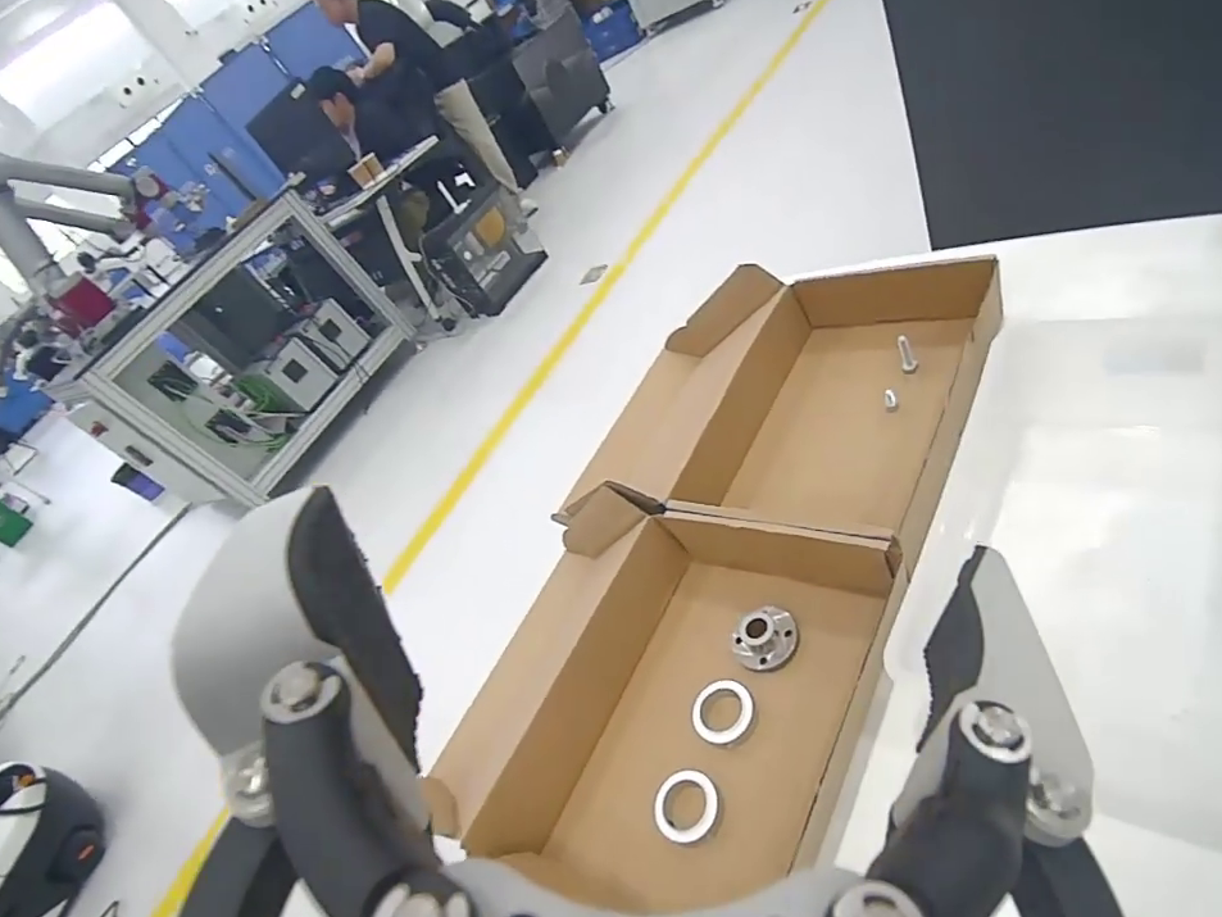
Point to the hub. (762, 638)
